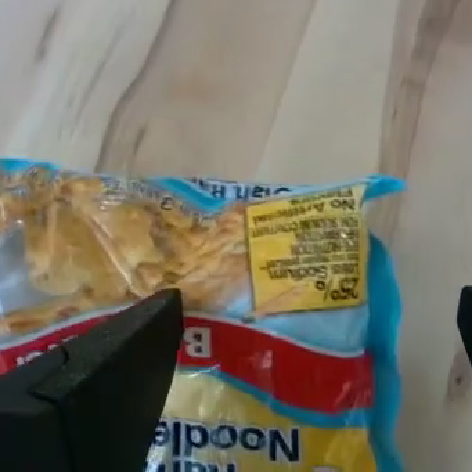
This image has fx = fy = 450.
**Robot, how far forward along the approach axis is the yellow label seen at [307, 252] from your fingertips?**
Measured along the approach axis, the fingertips are short of the yellow label seen at [307, 252] by 0.5 inches.

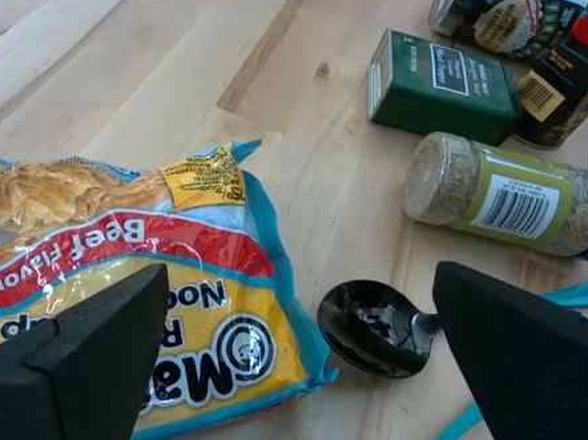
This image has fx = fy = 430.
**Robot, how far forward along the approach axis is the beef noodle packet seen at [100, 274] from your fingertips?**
Measured along the approach axis, the fingertips are short of the beef noodle packet seen at [100, 274] by 1.0 inches.

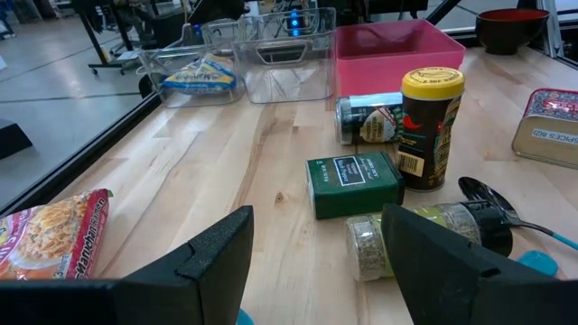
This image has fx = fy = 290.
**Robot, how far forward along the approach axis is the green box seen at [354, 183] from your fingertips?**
Measured along the approach axis, the fingertips are short of the green box seen at [354, 183] by 5.5 inches.

